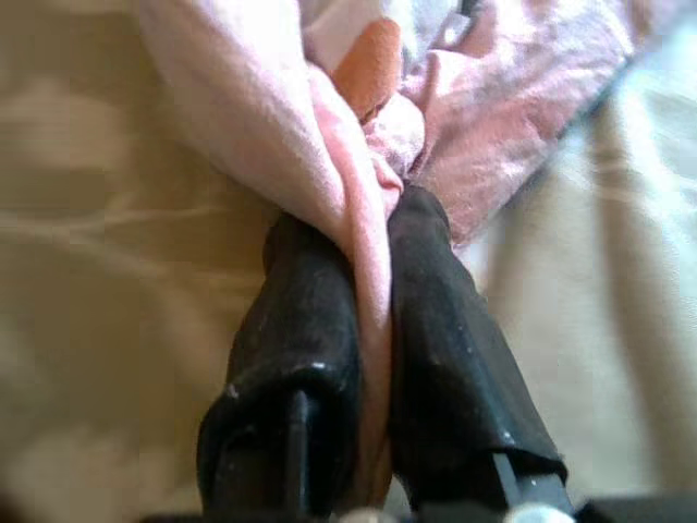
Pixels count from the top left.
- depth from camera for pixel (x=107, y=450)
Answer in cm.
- Pixel (x=107, y=450) sits about 8.8 centimetres away.
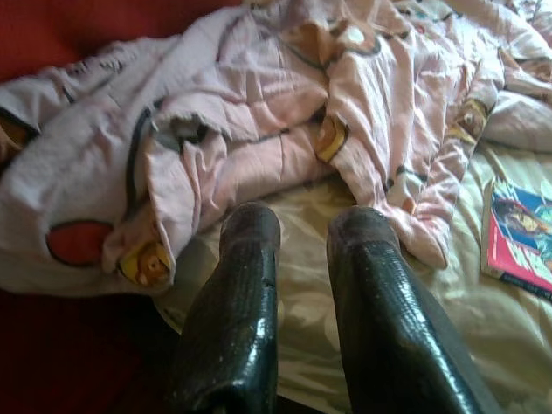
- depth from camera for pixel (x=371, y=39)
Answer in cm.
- Pixel (x=371, y=39) sits about 46.7 centimetres away.
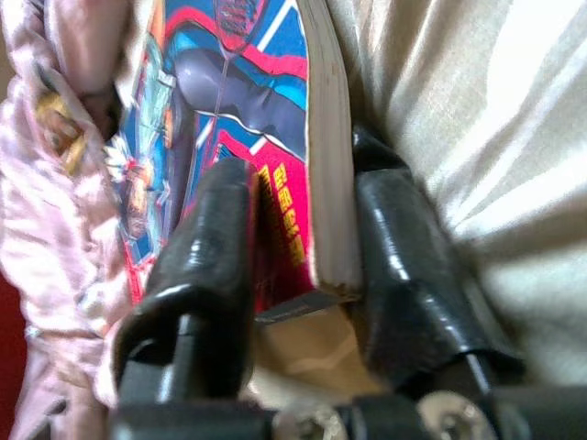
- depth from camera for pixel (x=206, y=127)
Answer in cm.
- Pixel (x=206, y=127) sits about 14.1 centimetres away.
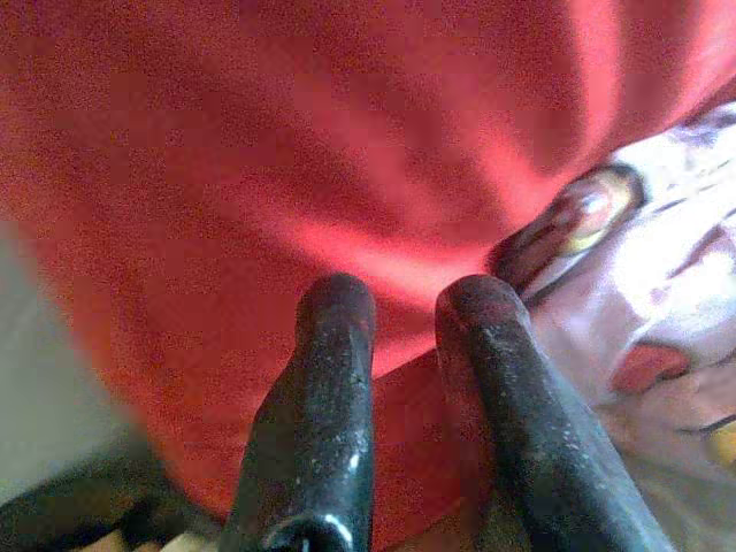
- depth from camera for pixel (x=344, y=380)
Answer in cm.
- Pixel (x=344, y=380) sits about 6.5 centimetres away.
